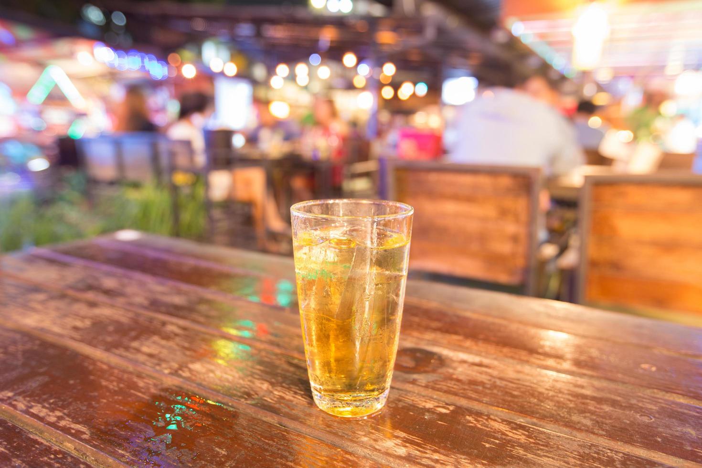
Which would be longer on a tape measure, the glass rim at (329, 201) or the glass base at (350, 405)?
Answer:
The glass rim.
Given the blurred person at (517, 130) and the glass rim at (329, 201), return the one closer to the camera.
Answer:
The glass rim.
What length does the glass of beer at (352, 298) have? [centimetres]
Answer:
15.2 cm.
